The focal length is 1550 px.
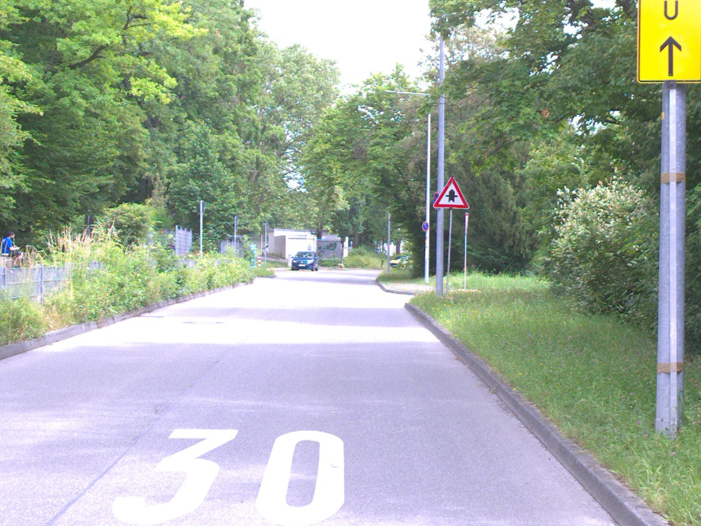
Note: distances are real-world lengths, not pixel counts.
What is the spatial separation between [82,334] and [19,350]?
4.15 metres

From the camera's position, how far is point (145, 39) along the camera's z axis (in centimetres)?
5490

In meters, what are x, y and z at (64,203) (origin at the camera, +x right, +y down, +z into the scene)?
(-9.93, -2.07, 54.10)

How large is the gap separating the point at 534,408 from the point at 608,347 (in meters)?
4.08

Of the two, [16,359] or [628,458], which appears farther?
[16,359]

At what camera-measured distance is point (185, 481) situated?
9.54m

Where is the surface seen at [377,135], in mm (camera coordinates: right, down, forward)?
(1371, -6454, 79267)

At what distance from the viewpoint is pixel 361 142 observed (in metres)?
79.8

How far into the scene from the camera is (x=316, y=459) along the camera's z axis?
10.7 meters

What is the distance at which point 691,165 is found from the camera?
47.6ft

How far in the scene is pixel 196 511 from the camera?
8.59m

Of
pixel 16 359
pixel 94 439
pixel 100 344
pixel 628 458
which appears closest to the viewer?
pixel 628 458

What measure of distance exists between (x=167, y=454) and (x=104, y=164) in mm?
43664

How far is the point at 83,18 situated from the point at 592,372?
134 ft

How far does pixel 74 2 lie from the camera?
50.9m

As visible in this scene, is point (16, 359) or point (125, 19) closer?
point (16, 359)

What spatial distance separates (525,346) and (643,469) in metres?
8.66

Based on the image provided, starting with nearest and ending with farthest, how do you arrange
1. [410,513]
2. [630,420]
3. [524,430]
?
1. [410,513]
2. [630,420]
3. [524,430]

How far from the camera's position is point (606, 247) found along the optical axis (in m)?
23.2

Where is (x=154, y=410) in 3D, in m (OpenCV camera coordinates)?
(-1.69, 1.26, 13.44)

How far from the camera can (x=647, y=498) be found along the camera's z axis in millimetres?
8344

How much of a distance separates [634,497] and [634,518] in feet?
1.34

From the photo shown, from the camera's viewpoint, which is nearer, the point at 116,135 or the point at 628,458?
the point at 628,458
